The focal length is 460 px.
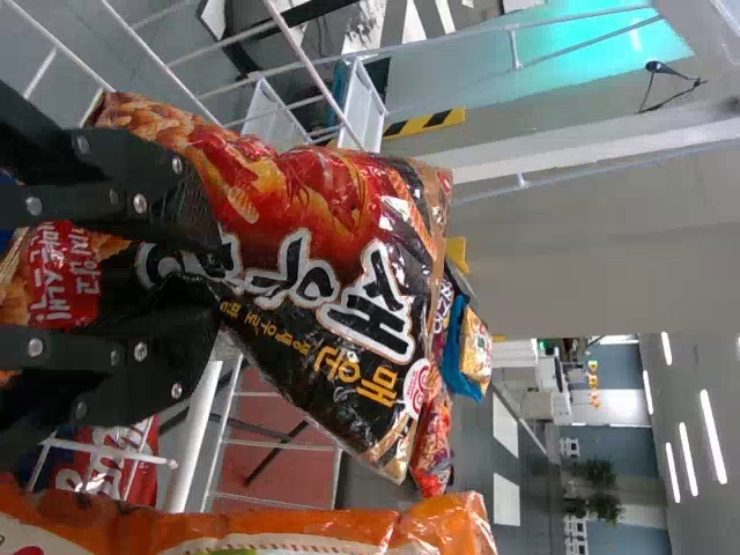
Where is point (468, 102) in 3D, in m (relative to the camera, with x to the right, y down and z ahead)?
(0.377, -0.697, 1.830)

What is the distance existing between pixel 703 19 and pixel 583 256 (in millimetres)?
1363

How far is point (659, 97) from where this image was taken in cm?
144.4

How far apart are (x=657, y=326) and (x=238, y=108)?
71.29 inches

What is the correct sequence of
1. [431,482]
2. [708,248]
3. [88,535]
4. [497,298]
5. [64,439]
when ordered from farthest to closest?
[497,298]
[708,248]
[431,482]
[64,439]
[88,535]

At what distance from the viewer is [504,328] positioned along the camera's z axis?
6.230 ft

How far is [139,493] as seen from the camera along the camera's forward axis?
24.0 cm

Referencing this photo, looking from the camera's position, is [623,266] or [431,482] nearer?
[431,482]

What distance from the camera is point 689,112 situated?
0.22 meters

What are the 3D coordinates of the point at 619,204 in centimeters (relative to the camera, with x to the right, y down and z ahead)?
(72.7, -21.2, 135.0)

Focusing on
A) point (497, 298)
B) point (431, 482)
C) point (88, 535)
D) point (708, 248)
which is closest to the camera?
point (88, 535)

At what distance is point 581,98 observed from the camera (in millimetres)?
1608

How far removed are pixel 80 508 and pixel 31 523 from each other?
16 mm

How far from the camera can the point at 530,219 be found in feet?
4.79

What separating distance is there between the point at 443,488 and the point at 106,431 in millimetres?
936

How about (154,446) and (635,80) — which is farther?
(635,80)

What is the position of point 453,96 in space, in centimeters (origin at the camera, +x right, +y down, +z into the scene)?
(32.3, -73.4, 186.5)

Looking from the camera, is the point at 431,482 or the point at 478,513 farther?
the point at 431,482

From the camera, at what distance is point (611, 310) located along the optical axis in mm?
1654

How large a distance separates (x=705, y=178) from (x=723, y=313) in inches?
22.28

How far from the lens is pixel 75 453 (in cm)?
21.7

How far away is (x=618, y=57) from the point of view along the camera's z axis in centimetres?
161.8

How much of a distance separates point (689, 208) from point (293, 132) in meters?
1.48
